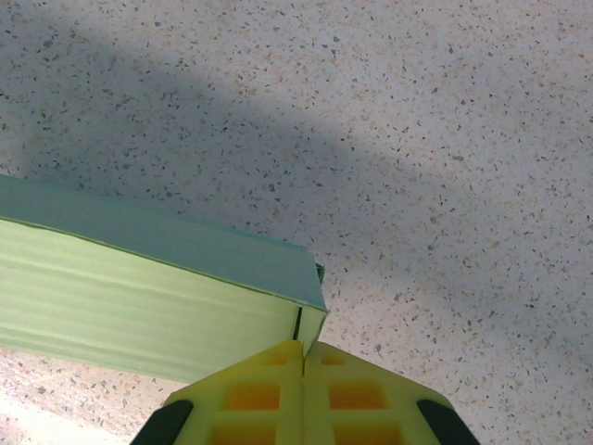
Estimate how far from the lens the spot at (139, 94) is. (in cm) approximately 21.2cm
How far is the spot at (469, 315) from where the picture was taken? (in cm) approximately 21.9cm
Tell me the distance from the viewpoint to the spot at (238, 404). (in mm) approximately 73mm
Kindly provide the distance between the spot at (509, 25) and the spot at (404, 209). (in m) approximately 0.154m
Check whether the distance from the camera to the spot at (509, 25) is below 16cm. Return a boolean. false
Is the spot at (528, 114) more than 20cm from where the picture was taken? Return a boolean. true
